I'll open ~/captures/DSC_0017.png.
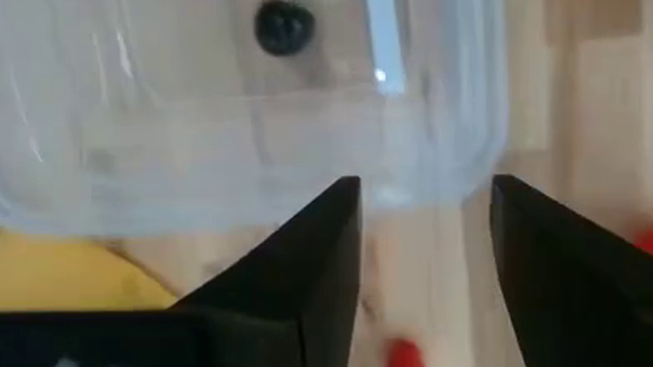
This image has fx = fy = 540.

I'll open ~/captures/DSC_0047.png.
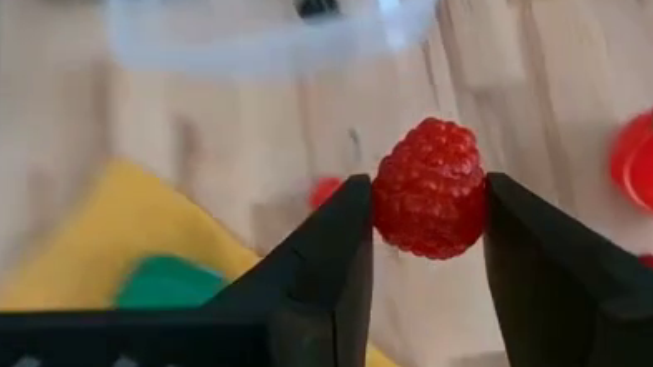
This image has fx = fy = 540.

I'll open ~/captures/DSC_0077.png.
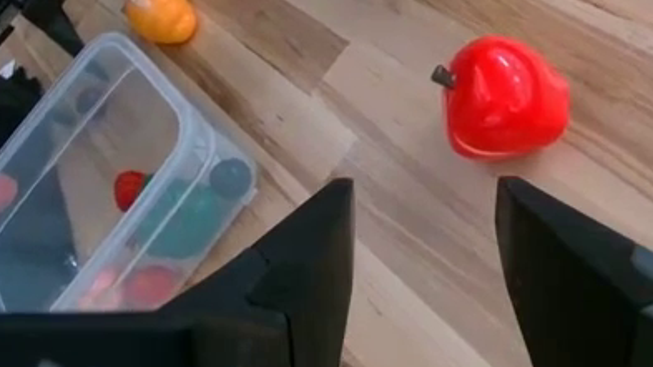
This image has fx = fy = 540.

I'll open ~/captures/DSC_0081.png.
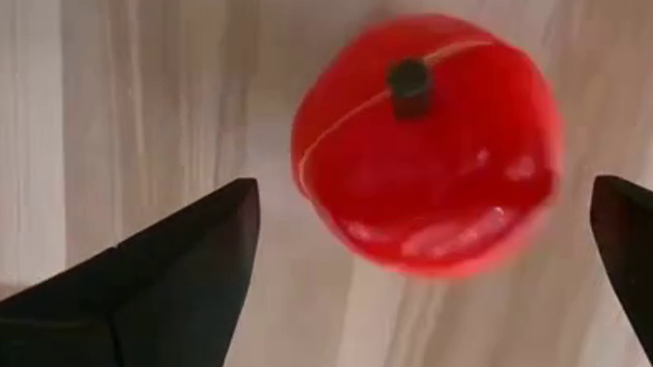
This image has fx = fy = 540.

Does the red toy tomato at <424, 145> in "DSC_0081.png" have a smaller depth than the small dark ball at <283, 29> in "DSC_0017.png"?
yes
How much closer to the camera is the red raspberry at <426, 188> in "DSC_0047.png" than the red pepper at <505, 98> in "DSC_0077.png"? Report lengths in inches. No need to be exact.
5 inches
